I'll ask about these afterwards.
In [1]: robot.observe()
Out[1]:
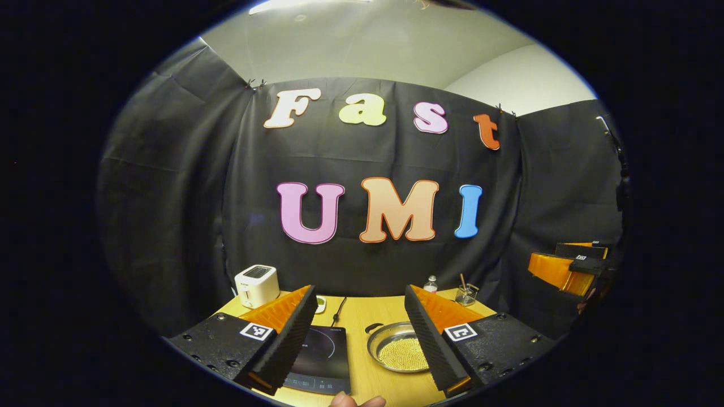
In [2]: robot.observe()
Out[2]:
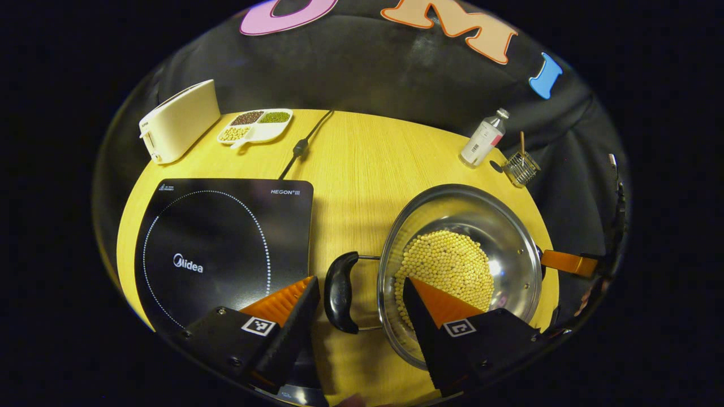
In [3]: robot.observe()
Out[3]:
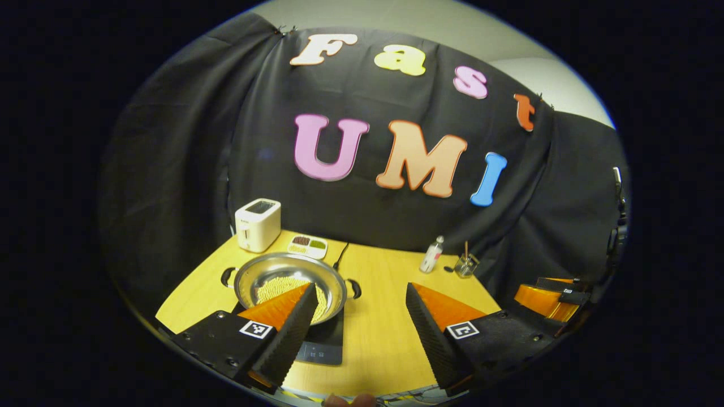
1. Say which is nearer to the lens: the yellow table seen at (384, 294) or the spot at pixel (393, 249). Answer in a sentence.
The yellow table seen at (384, 294) is nearer.
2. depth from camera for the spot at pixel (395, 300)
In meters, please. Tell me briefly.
Roughly 0.510 m.
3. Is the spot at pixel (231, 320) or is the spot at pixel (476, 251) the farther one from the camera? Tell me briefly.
Looks like the spot at pixel (476, 251).
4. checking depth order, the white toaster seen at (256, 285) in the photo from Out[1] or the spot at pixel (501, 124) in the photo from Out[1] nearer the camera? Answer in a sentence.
The white toaster seen at (256, 285) in the photo from Out[1] is nearer the lens.
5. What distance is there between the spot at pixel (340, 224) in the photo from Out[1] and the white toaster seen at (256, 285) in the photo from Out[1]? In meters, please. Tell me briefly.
Best guess: 0.439 m.
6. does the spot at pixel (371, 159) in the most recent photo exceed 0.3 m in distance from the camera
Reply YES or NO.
YES
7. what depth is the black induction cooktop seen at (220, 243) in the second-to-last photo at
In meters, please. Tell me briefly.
Approximately 0.128 m.
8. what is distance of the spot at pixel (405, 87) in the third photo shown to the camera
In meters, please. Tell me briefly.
Around 0.569 m.
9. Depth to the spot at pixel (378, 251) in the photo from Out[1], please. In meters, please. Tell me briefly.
0.747 m, roughly.
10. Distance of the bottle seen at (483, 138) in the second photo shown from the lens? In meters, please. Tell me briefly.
Looks like 0.297 m.
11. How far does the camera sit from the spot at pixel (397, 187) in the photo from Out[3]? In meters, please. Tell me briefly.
Depth: 0.713 m.
